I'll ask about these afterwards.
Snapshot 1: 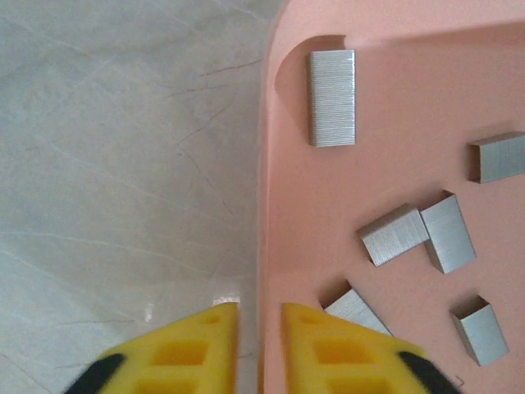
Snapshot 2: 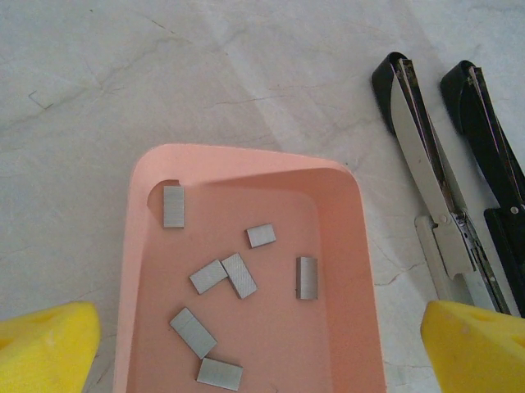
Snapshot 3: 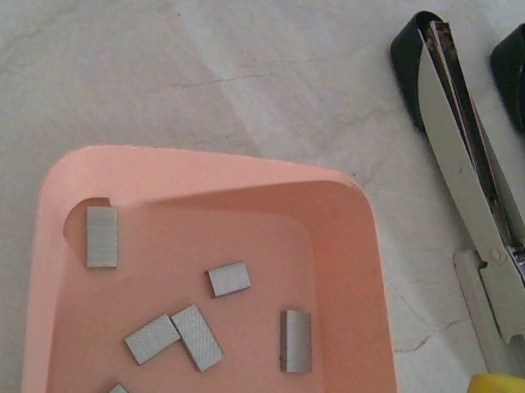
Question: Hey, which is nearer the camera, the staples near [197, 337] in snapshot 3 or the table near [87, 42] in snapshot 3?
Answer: the staples

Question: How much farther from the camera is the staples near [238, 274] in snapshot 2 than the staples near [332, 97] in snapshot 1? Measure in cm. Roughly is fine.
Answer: 10 centimetres

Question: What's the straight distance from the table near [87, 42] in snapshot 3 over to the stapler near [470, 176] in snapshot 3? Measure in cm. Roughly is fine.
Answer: approximately 21 centimetres

